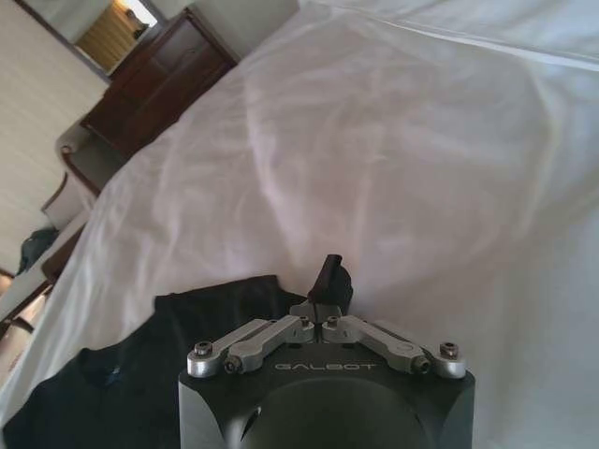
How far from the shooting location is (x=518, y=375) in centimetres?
17.4

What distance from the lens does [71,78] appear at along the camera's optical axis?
2.94 m

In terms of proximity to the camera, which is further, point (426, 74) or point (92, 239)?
point (92, 239)

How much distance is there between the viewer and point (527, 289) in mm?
192

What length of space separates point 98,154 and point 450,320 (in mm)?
3151

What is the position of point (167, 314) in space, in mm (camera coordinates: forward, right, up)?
(429, -151, -102)

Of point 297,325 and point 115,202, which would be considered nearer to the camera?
point 297,325

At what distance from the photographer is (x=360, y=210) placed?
0.34 meters

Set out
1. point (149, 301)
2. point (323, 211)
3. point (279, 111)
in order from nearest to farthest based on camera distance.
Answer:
1. point (323, 211)
2. point (149, 301)
3. point (279, 111)

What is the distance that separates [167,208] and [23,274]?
341.3 cm

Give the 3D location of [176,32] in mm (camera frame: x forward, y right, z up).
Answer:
(2481, -811, 1337)

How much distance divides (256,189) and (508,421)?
40.0cm

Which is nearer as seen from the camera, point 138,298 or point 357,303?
point 357,303

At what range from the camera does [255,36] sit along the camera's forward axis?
2.97m

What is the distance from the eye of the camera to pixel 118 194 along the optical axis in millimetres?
1121

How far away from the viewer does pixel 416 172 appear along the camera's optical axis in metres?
0.32

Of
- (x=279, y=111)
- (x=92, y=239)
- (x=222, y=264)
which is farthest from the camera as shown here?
(x=92, y=239)

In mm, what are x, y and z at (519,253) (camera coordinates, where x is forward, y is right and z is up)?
(207, 128, -15)

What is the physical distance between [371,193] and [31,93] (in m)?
3.60

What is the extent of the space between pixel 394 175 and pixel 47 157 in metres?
3.77

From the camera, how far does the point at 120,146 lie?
2.85m

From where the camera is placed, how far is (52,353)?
646 mm

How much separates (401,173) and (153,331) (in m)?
0.33
